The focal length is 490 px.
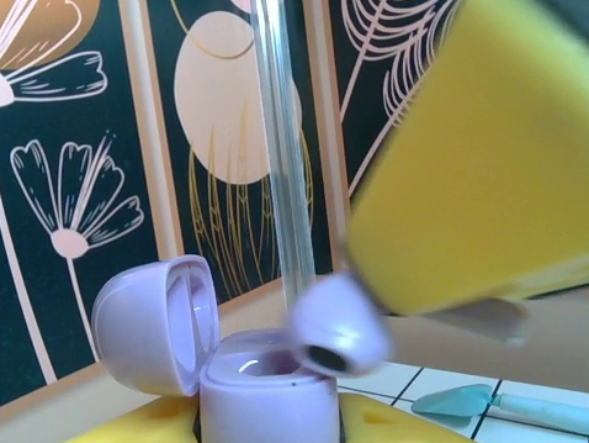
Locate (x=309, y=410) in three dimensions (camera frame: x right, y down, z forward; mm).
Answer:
(2, 24, 62)

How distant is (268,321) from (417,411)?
294 millimetres

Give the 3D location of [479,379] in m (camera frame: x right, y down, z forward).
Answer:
(0.235, 0.201, 0.622)

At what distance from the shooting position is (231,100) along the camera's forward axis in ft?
2.370

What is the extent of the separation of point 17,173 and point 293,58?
0.465 meters

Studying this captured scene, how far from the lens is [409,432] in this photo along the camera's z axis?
2.86 inches

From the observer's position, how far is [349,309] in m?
0.065

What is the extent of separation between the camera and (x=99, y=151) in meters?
0.531

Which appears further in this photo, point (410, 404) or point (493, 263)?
point (410, 404)

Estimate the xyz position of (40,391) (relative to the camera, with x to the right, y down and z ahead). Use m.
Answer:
(-0.253, 0.169, 0.462)

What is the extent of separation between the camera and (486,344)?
68.3cm

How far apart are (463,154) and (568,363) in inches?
27.03

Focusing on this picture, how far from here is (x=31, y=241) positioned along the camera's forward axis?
18.26 inches

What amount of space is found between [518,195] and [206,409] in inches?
1.85

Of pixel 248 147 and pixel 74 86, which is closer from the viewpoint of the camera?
pixel 74 86

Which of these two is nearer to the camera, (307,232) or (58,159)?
(58,159)

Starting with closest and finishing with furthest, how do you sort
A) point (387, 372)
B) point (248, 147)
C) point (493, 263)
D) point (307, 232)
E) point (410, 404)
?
point (493, 263) < point (410, 404) < point (387, 372) < point (248, 147) < point (307, 232)

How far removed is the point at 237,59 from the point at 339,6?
0.547 feet

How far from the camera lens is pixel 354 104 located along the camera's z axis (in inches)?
28.97

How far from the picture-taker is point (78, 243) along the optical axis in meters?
0.506

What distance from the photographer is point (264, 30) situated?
0.770m

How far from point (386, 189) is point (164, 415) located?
48 mm

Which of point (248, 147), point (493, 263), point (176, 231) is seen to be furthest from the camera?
point (248, 147)
